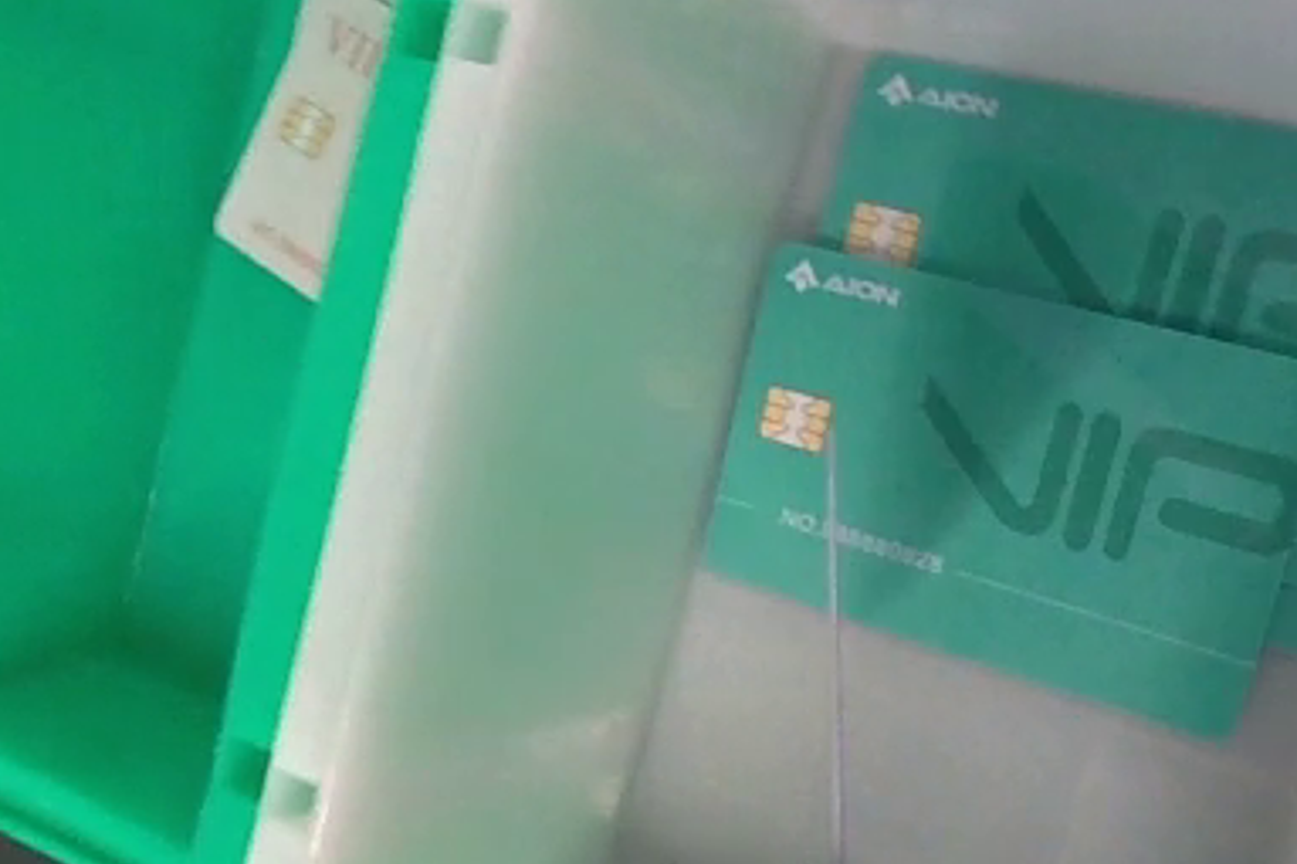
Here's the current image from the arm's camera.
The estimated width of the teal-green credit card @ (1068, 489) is five centimetres.
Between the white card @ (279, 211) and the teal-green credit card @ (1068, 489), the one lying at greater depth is the white card.
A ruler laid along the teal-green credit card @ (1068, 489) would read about nine centimetres.
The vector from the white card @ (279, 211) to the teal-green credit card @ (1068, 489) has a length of sixteen centimetres.
